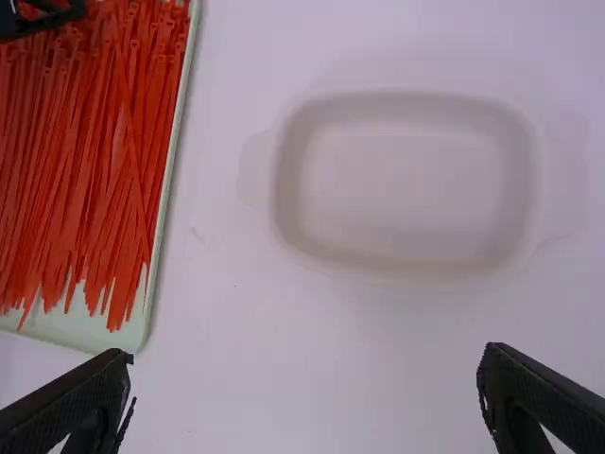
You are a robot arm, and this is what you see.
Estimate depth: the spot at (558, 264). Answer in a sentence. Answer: The camera sees the spot at (558, 264) at a depth of 26.8 cm.
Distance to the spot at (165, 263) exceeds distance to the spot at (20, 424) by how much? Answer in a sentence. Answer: Along the viewing axis, the spot at (165, 263) lies beyond the spot at (20, 424) by 28.8 cm.
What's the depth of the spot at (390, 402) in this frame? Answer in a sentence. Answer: The spot at (390, 402) appears at a camera distance of 28.9 cm.
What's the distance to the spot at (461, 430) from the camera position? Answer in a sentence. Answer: From where the picture was taken, the spot at (461, 430) is about 27.5 cm away.
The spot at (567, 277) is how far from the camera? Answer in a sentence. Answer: The spot at (567, 277) lies at roughly 26.6 cm from the camera.
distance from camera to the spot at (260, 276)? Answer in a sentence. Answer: The estimated depth of the spot at (260, 276) from the camera is 32.4 cm.
